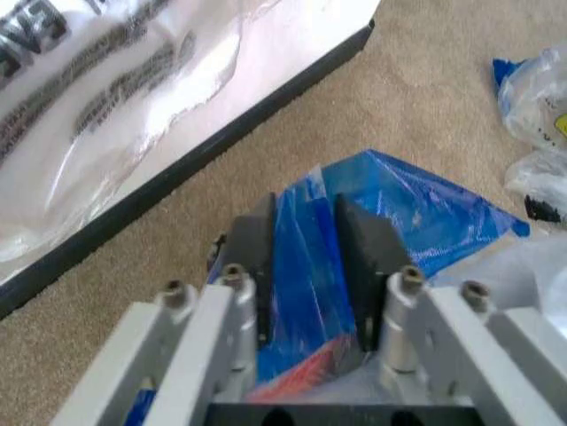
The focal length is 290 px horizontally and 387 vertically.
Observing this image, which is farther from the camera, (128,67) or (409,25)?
(409,25)

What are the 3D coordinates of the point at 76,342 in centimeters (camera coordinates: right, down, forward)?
(-27.1, 12.7, 37.6)

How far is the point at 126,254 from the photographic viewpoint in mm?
417

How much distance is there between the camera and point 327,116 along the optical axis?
1.841 ft

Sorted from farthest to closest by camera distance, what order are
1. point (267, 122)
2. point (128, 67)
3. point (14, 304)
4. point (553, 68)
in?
1. point (553, 68)
2. point (267, 122)
3. point (14, 304)
4. point (128, 67)

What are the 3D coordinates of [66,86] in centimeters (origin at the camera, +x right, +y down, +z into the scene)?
(-12.8, -5.7, 16.9)

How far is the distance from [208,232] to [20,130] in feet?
1.00

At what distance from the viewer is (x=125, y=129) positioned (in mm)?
227

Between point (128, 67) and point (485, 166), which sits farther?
point (485, 166)

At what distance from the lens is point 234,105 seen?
1.361 feet

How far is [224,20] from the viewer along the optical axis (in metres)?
0.26

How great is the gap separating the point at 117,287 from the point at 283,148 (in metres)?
0.31

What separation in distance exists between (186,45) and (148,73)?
0.04 metres

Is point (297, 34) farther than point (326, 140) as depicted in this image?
No

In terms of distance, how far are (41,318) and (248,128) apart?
0.35 m

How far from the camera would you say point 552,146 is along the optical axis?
2.140 ft

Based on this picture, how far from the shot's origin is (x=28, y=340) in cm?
36.5

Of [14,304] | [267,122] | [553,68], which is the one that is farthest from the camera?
[553,68]

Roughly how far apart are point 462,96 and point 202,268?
647mm

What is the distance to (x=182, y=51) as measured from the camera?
0.776 ft

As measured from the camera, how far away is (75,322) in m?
0.38

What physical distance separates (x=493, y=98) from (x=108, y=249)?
84.3cm

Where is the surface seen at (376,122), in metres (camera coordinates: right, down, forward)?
(0.193, -0.140, 0.588)
